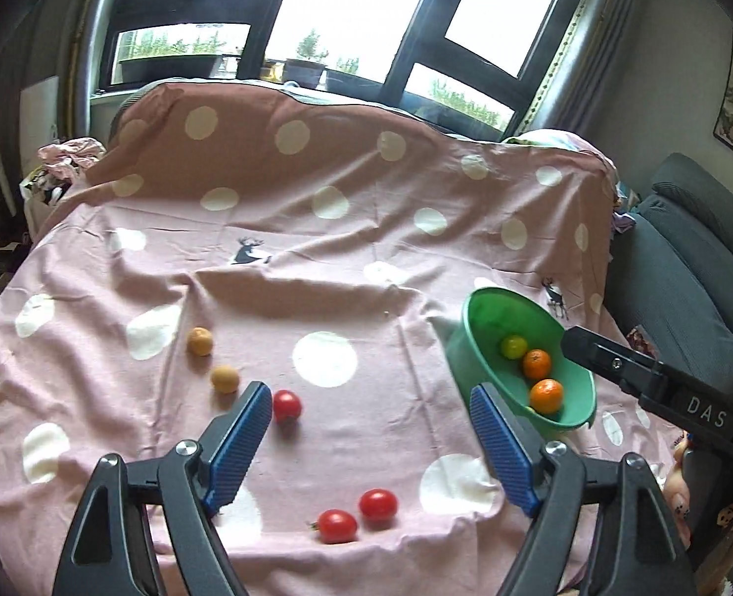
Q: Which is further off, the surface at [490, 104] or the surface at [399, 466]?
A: surface at [490, 104]
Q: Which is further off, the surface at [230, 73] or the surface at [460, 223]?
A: surface at [230, 73]
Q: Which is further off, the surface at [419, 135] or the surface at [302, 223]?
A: surface at [419, 135]
